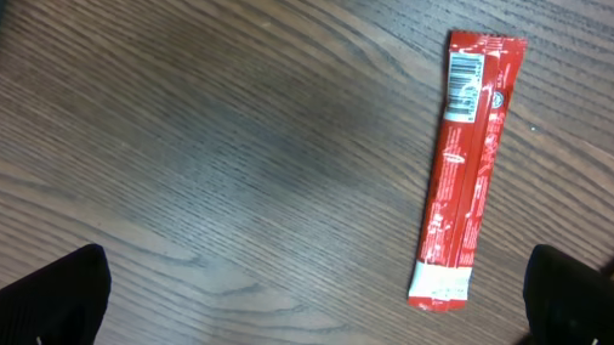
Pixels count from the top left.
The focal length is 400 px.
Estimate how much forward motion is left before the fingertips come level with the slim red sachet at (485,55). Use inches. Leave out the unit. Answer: 4.5
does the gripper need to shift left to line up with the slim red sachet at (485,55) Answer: no
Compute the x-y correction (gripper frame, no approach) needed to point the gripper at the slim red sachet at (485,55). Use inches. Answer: right by 3.3; up by 0.8
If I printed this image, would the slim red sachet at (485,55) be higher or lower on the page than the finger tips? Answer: higher
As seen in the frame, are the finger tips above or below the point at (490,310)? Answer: above
